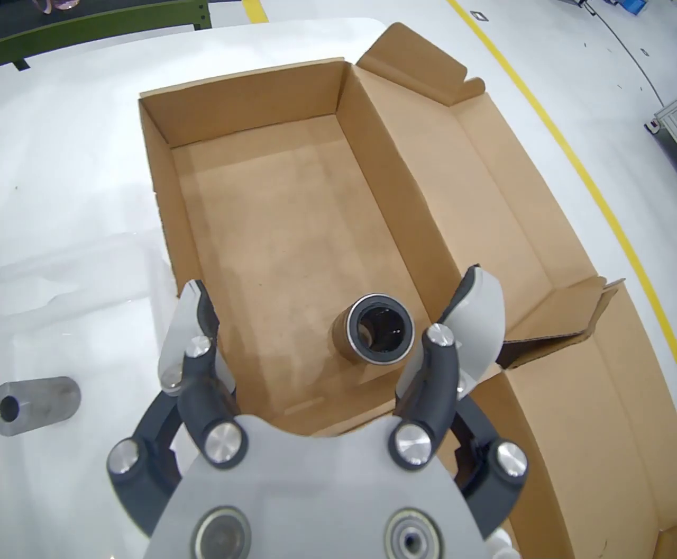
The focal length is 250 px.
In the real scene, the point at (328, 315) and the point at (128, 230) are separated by 22 centimeters, point to point.
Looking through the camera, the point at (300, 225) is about 27 centimeters away.
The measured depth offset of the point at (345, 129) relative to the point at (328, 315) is 6 centimeters.
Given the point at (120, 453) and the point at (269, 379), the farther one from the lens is the point at (269, 379).
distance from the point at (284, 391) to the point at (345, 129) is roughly 30 centimeters
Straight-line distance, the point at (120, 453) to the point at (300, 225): 23 centimeters.
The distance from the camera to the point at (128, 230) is 25 centimeters.
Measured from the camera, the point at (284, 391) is 22 centimeters away.
